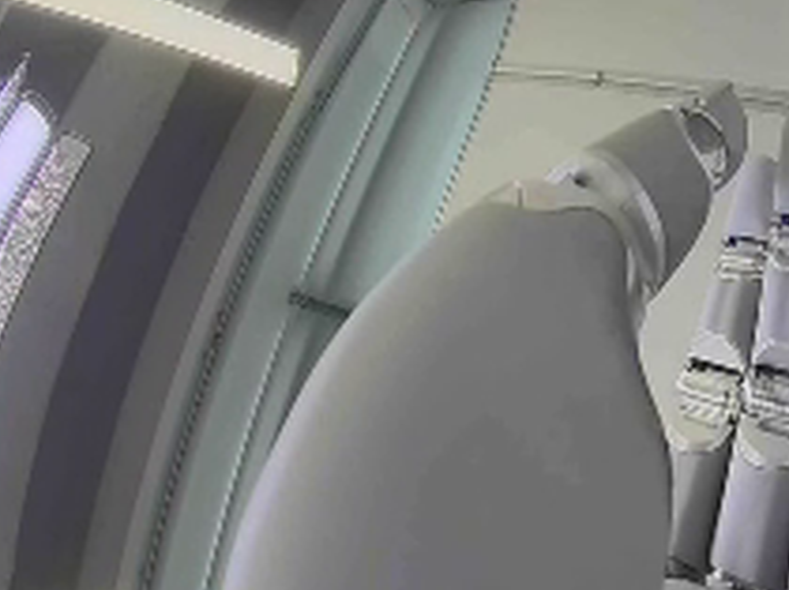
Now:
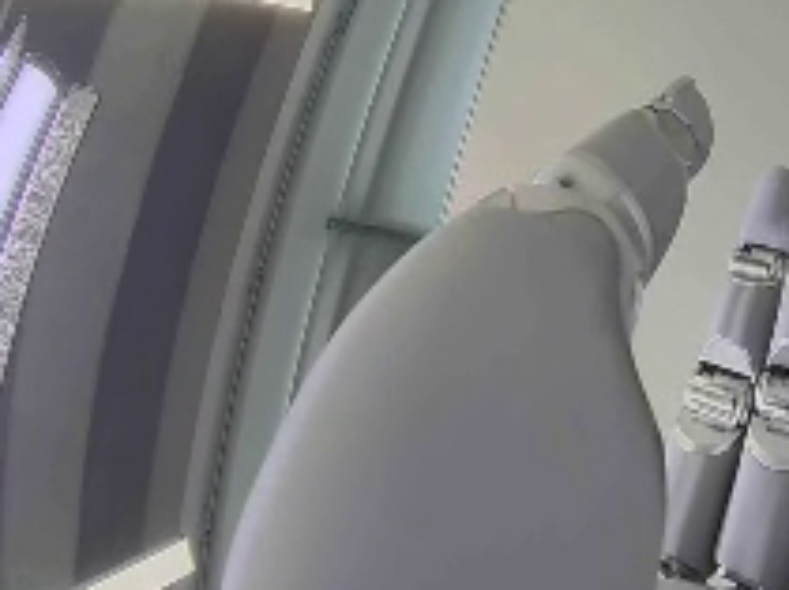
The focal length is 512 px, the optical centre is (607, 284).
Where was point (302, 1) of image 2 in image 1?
[283, 75]
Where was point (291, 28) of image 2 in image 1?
[269, 100]
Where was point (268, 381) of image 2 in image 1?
[218, 450]
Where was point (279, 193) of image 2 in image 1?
[244, 262]
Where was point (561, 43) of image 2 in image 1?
[532, 148]
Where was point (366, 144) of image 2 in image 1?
[333, 225]
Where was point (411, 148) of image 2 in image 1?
[378, 235]
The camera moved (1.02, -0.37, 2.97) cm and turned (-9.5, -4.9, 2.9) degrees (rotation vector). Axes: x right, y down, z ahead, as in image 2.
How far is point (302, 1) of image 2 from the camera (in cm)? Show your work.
Same point in image 1: (283, 75)
Lens distortion: too large to triangulate
Depth: about 125.0 cm
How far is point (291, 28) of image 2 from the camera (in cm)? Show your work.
Same point in image 1: (269, 100)
Lens distortion: too large to triangulate
Depth: about 151.2 cm
